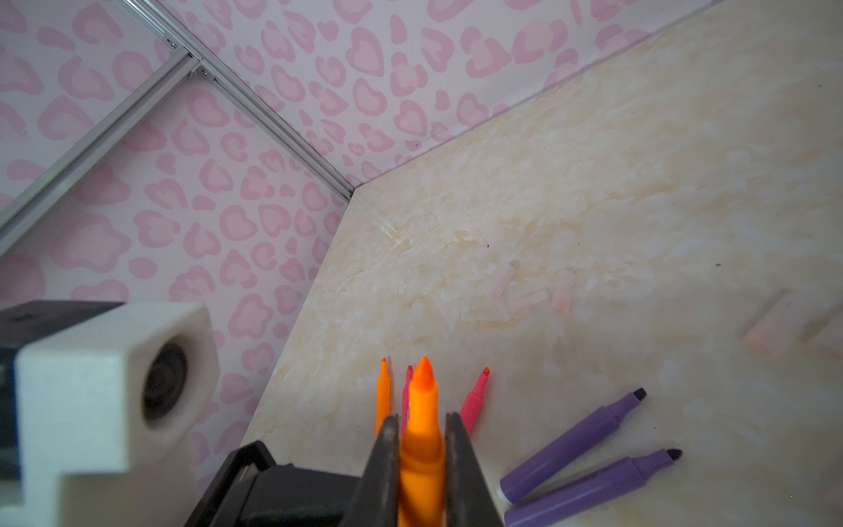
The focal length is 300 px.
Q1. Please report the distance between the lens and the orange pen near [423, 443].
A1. About 8 cm.

